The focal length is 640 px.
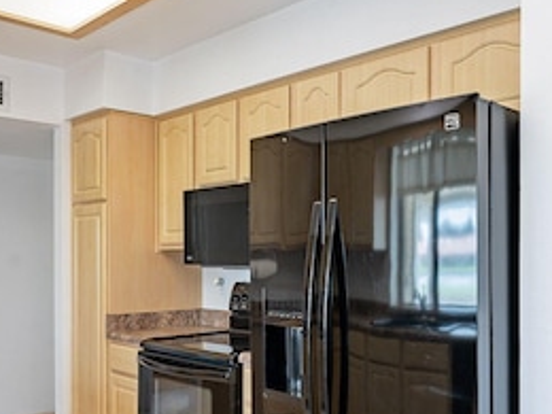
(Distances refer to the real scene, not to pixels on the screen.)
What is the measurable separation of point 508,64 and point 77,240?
299 centimetres

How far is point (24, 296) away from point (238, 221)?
298 centimetres

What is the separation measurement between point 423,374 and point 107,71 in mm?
2907

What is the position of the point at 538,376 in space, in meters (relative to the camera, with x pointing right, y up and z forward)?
(0.77, -0.50, 1.82)

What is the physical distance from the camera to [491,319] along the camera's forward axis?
5.94ft

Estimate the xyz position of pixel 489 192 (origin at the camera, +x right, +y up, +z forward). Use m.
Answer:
(0.61, 0.04, 1.83)

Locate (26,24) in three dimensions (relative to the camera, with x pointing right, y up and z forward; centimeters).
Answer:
(-128, 93, 348)

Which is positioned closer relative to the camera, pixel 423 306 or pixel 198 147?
pixel 423 306

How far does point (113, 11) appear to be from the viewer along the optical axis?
131 inches

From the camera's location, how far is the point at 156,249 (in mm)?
4195

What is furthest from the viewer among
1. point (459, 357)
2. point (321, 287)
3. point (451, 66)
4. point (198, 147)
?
point (198, 147)

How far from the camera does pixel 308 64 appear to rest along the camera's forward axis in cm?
311

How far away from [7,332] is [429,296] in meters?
4.56

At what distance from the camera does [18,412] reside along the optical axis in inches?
215

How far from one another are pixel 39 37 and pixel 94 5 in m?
0.65

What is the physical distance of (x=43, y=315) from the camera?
18.7ft

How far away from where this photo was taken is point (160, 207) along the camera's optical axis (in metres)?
4.19

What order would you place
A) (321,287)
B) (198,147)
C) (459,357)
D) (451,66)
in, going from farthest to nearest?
(198,147)
(451,66)
(321,287)
(459,357)

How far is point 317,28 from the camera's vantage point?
10.1 feet

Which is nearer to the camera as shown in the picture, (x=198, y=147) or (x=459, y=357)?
(x=459, y=357)

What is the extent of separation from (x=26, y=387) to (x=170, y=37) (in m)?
3.43

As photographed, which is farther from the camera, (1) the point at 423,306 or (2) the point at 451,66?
(2) the point at 451,66

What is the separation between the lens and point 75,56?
164 inches
